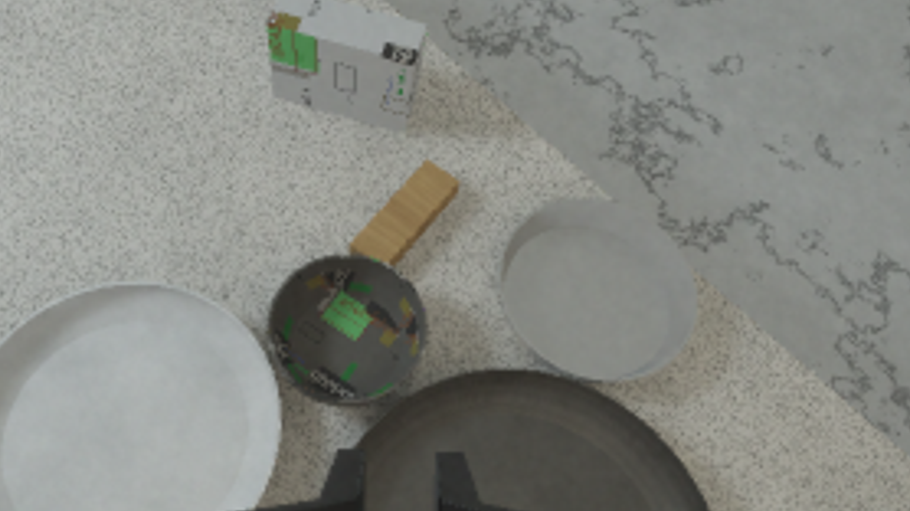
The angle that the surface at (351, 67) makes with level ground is 90 degrees.
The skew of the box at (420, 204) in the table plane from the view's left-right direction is 55 degrees.
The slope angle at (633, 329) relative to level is 0 degrees.
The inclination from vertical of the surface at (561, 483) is 90 degrees.
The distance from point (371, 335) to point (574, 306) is 148 mm.
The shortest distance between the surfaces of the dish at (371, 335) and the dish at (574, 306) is 57 mm.
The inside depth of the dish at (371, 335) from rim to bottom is 35 mm.
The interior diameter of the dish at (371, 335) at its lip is 98 mm.
